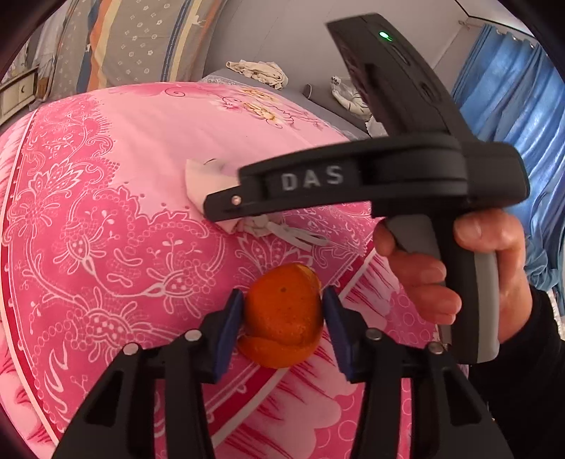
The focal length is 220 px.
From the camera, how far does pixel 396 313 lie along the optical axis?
176 mm

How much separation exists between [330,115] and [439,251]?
5.892ft

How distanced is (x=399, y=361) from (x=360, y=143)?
75 millimetres

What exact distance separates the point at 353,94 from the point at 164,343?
232.4 cm

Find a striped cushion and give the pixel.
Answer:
(124, 42)

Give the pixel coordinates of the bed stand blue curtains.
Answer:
(512, 106)

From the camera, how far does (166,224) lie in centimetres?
13.2

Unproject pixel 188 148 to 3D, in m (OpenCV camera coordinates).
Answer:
(-0.098, -0.096, 0.197)

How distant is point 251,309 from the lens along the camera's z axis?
110mm

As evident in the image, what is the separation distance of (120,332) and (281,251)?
12.4 cm

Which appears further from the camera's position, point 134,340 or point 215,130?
point 215,130

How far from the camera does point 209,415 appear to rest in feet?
0.242

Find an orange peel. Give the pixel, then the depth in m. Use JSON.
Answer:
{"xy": [284, 320], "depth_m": 0.102}

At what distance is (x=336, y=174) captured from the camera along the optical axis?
0.065 meters

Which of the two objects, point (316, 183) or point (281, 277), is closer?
point (316, 183)

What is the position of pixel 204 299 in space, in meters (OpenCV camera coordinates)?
(-0.044, 0.033, 0.115)

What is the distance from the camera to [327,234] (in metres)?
0.207

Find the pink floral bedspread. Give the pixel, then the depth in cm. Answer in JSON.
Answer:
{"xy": [106, 212], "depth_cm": 11.1}

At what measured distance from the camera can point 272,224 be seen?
0.176 meters

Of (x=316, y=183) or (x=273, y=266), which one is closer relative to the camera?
(x=316, y=183)

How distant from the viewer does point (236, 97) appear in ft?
1.221
